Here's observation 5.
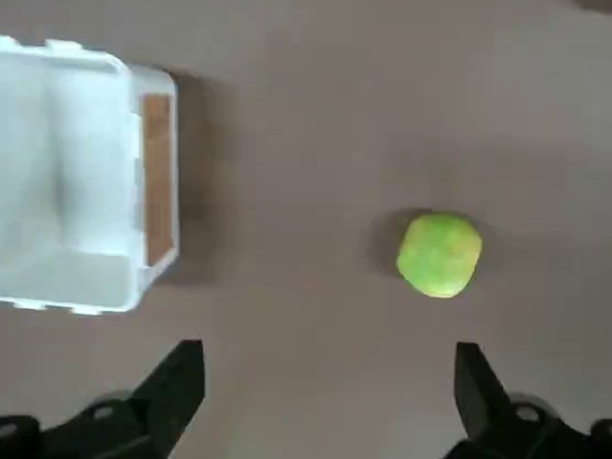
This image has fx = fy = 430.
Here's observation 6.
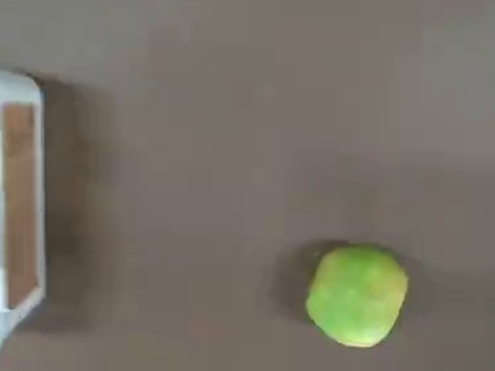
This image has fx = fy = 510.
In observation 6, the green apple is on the right.
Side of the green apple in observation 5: right.
